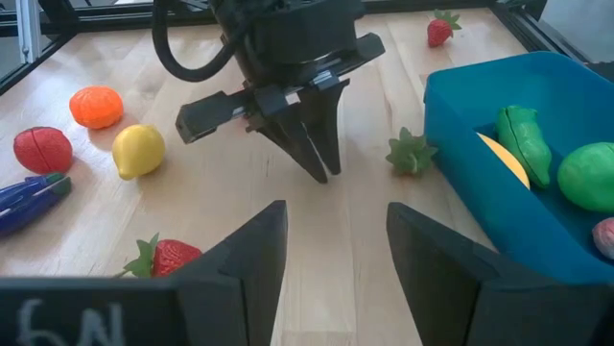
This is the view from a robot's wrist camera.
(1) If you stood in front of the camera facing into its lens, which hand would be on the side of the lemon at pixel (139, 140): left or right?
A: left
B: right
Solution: B
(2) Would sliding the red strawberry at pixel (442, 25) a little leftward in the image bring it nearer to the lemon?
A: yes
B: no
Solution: A
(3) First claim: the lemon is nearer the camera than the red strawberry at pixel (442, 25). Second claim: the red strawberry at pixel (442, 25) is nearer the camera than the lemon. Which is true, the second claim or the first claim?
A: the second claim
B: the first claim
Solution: B
